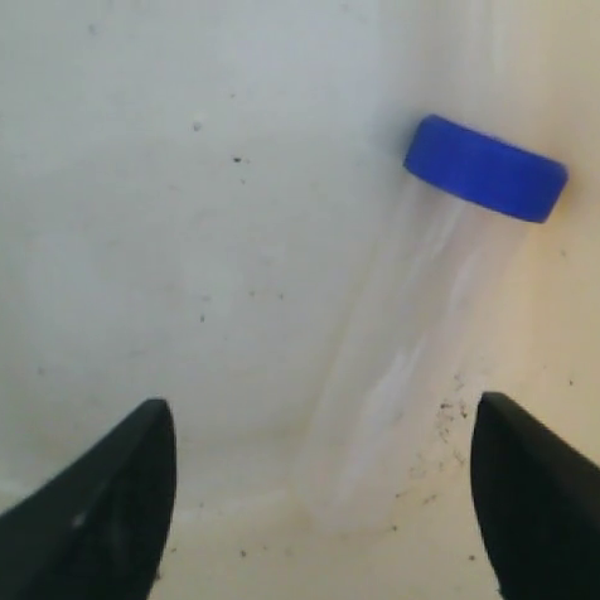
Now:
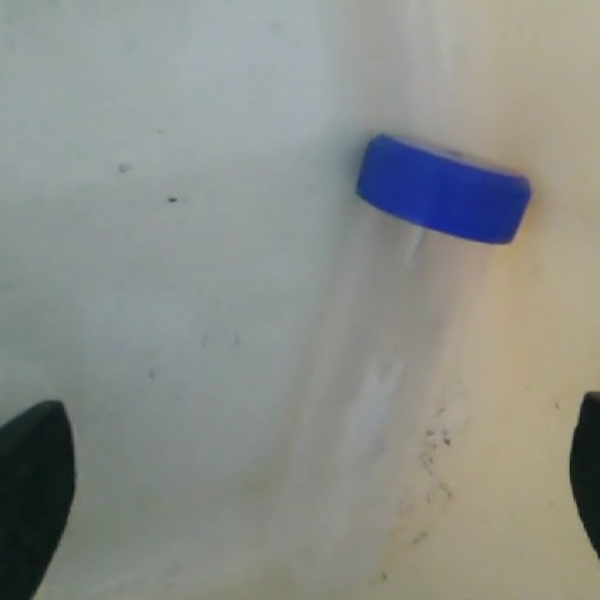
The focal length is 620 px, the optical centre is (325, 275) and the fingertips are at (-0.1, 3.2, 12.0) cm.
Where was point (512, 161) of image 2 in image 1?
[552, 149]
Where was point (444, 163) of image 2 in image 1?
[488, 142]
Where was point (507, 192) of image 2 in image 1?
[545, 173]
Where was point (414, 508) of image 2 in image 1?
[426, 473]
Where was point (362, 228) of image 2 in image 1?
[406, 200]
